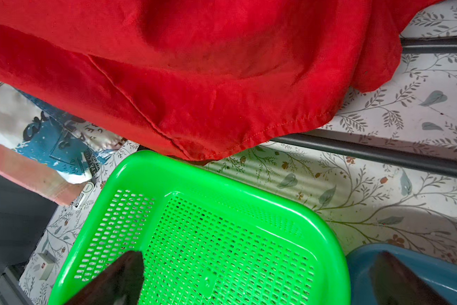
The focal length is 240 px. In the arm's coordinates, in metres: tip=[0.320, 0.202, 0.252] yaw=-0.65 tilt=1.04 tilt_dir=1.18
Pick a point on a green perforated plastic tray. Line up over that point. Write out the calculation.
Green perforated plastic tray: pixel (247, 279)
Where the gripper would land: (326, 271)
Error right in the picture ≈ -0.122 m
Error up in the picture ≈ -0.008 m
Picture right, in the arm's axes = (cos(yaw), sin(yaw)) = (cos(-0.65), sin(-0.65)) = (0.796, -0.605)
Picture up, in the arm's axes = (-sin(yaw), cos(yaw)) = (0.605, 0.796)
Move = error right × picture right + error up × picture up = -0.122 × (0.796, -0.605) + (-0.008) × (0.605, 0.796) = (-0.102, 0.067) m
New position = tip + move = (0.320, 0.202) + (-0.102, 0.067) = (0.218, 0.269) m
Length of the move = √((-0.102)² + 0.067²) = 0.122 m
Lined up before the move (within 0.02 m)? 0.122 ≥ 0.02, so no
